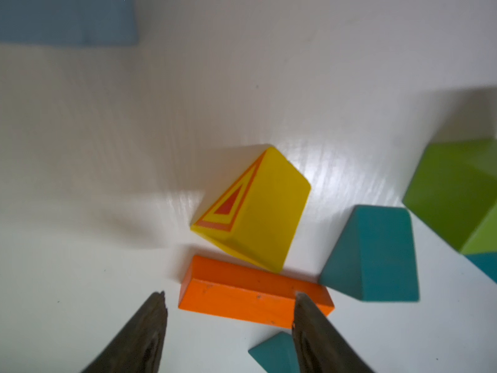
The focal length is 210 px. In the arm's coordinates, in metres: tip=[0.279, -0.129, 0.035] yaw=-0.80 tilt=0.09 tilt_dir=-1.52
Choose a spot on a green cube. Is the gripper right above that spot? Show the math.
Green cube: at (474, 194)
Going straight down, the gripper lands at: (227, 266)
Offset right in the picture ≈ 0.086 m
Offset up in the picture ≈ 0.051 m
Picture right, in the arm's axes = (cos(yaw), sin(yaw)) = (cos(-0.80), sin(-0.80)) = (0.697, -0.717)
Picture up, in the arm's axes = (-sin(yaw), cos(yaw)) = (0.717, 0.697)
Move = offset right * picture right + offset up * picture up = 0.086 * (0.697, -0.717) + 0.051 * (0.717, 0.697) = (0.097, -0.026) m
Target = tip + move = (0.279, -0.129) + (0.097, -0.026) = (0.376, -0.155) m
Length of the move = sqrt(0.097^2 + (-0.026)^2) = 0.100 m
Lined up (within 0.02 m)? 0.100 >= 0.02, so no
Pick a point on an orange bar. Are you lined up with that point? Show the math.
Orange bar: at (238, 277)
Going straight down, the gripper lands at: (227, 266)
Offset right in the picture ≈ 0.006 m
Offset up in the picture ≈ -0.007 m
Picture right, in the arm's axes = (cos(yaw), sin(yaw)) = (cos(-0.80), sin(-0.80)) = (0.697, -0.717)
Picture up, in the arm's axes = (-sin(yaw), cos(yaw)) = (0.717, 0.697)
Move = offset right * picture right + offset up * picture up = 0.006 * (0.697, -0.717) + (-0.007) * (0.717, 0.697) = (-0.001, -0.009) m
Target = tip + move = (0.279, -0.129) + (-0.001, -0.009) = (0.278, -0.138) m
Length of the move = sqrt((-0.001)^2 + (-0.009)^2) = 0.009 m
Lined up (within 0.02 m)? 0.009 < 0.02, so yes
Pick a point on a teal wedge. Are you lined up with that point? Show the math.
Teal wedge: at (374, 255)
Going straight down, the gripper lands at: (227, 266)
Offset right in the picture ≈ 0.069 m
Offset up in the picture ≈ 0.014 m
Picture right, in the arm's axes = (cos(yaw), sin(yaw)) = (cos(-0.80), sin(-0.80)) = (0.697, -0.717)
Picture up, in the arm's axes = (-sin(yaw), cos(yaw)) = (0.717, 0.697)
Move = offset right * picture right + offset up * picture up = 0.069 * (0.697, -0.717) + 0.014 * (0.717, 0.697) = (0.058, -0.040) m
Target = tip + move = (0.279, -0.129) + (0.058, -0.040) = (0.337, -0.169) m
Length of the move = sqrt(0.058^2 + (-0.040)^2) = 0.070 m
Lined up (within 0.02 m)? 0.070 >= 0.02, so no
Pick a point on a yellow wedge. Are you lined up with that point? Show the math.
Yellow wedge: at (258, 210)
Going straight down, the gripper lands at: (227, 266)
Offset right in the picture ≈ 0.011 m
Offset up in the picture ≈ 0.045 m
Picture right, in the arm's axes = (cos(yaw), sin(yaw)) = (cos(-0.80), sin(-0.80)) = (0.697, -0.717)
Picture up, in the arm's axes = (-sin(yaw), cos(yaw)) = (0.717, 0.697)
Move = offset right * picture right + offset up * picture up = 0.011 * (0.697, -0.717) + 0.045 * (0.717, 0.697) = (0.040, 0.023) m
Target = tip + move = (0.279, -0.129) + (0.040, 0.023) = (0.319, -0.106) m
Length of the move = sqrt(0.040^2 + 0.023^2) = 0.046 m
Lined up (within 0.02 m)? 0.046 >= 0.02, so no
